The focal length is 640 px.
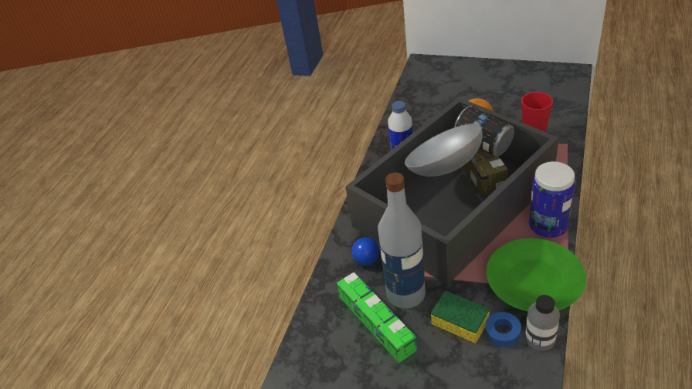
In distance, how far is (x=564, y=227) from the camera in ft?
4.240

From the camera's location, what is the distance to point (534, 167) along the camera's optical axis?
1.320 m

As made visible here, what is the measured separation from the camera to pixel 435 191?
1.449 m

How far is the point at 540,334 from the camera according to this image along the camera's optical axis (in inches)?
43.24

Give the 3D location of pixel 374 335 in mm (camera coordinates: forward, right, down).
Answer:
(1194, 52, 261)

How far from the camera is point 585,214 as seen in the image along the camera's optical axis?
223.1 cm

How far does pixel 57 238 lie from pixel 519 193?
73.75 inches

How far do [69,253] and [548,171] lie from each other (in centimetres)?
186.0

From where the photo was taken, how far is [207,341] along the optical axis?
80.27 inches

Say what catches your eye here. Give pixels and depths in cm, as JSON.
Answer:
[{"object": "box", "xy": [377, 317], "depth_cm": 116.7}, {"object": "plate", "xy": [535, 273], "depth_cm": 124.6}]

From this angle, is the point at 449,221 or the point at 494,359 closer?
the point at 494,359

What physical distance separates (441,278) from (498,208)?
18.1 cm

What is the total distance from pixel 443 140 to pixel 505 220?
223 mm

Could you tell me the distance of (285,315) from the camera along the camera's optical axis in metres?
2.076

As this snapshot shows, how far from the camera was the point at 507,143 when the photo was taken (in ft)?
4.557

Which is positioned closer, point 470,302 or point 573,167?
point 470,302

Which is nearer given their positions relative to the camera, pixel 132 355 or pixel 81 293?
pixel 132 355

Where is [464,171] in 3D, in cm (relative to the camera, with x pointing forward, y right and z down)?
(146.5, 27.0, -5.2)
